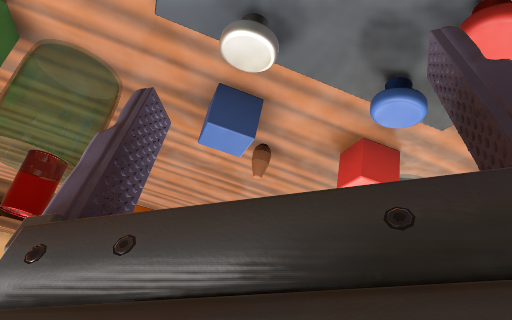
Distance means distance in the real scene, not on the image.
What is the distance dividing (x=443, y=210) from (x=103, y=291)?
59 millimetres

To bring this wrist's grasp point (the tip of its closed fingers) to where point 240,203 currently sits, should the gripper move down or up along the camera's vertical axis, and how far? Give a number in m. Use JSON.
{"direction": "down", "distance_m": 0.041}

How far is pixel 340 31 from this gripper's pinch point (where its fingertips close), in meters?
0.117

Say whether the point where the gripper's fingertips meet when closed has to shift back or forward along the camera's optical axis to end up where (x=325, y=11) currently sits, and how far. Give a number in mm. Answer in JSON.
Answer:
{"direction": "forward", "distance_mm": 81}

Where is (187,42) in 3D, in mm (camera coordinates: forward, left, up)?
(321, 61, 105)

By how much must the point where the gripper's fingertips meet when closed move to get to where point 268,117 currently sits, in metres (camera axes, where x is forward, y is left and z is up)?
(0.255, -0.002, 0.016)

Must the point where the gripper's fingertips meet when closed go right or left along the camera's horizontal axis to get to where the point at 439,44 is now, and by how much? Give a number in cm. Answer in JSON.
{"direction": "right", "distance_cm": 5.0}

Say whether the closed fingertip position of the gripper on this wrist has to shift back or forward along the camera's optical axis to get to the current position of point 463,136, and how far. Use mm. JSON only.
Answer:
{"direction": "back", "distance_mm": 38}

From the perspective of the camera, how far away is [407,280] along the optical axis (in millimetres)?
51

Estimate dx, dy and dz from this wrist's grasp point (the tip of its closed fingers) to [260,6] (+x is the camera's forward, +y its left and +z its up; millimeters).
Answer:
(88, 9, 69)

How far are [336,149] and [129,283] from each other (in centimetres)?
39.5

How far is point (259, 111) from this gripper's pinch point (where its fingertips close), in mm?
218

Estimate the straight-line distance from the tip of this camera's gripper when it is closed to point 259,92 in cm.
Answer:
22.0

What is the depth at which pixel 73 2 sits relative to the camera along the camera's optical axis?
1.002ft

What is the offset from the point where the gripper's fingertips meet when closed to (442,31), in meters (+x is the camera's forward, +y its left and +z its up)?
(-0.022, -0.054, 0.013)

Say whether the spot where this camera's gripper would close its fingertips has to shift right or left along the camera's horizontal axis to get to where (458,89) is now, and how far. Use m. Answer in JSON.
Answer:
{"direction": "right", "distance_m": 0.050}

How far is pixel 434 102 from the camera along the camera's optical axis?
286 mm

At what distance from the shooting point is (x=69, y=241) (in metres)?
0.074

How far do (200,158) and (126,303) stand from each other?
1.582ft

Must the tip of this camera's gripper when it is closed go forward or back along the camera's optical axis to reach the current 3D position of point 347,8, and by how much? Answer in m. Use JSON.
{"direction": "forward", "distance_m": 0.076}
